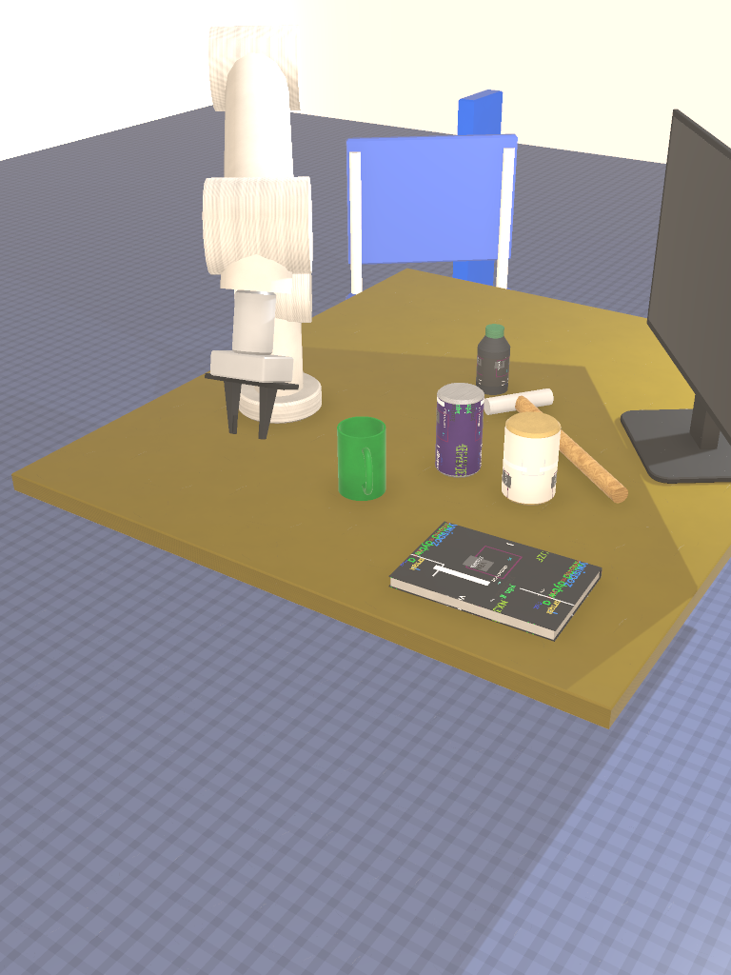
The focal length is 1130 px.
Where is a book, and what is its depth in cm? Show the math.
Location: (497, 580)
Edge pixels: (414, 550), (580, 605)
Size in pixels = sqrt((580 - 414)^2 + (605 - 550)^2) = 175 px
Physical size ≈ 21.9 cm
Depth = focal length * physical size / size in pixels = 1130 * 21.9 / 175 = 141.4 cm
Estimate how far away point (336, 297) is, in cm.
421.1
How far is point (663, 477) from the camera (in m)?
1.586
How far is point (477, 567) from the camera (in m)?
1.381
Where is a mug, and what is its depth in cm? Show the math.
Location: (361, 458)
Edge pixels: (361, 416), (361, 500)
Size in pixels = 500 - 416 = 84 px
Physical size ≈ 11.7 cm
Depth = focal length * physical size / size in pixels = 1130 * 11.7 / 84 = 157.4 cm
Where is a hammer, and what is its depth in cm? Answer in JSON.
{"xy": [566, 442], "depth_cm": 164.8}
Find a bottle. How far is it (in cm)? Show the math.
Location: (493, 361)
Edge pixels: (491, 394), (495, 324)
Size in pixels = sqrt((495 - 491)^2 + (394 - 324)^2) = 70 px
Physical size ≈ 11.5 cm
Depth = focal length * physical size / size in pixels = 1130 * 11.5 / 70 = 185.6 cm
